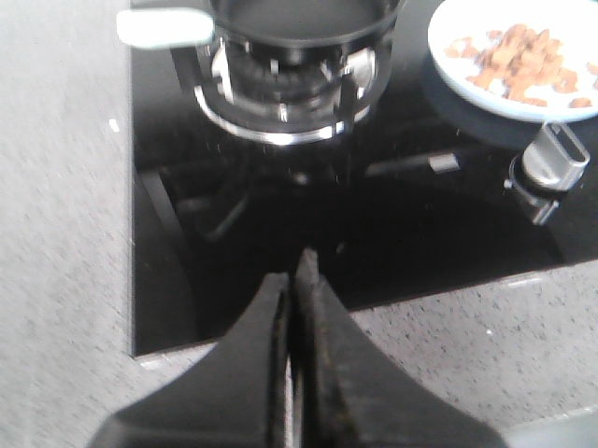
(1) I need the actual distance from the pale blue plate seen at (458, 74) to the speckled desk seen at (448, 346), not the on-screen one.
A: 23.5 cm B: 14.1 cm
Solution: A
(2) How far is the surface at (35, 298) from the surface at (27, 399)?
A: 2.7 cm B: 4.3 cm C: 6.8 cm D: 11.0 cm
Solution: C
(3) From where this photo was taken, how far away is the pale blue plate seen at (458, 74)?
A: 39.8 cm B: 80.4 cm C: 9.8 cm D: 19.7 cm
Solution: A
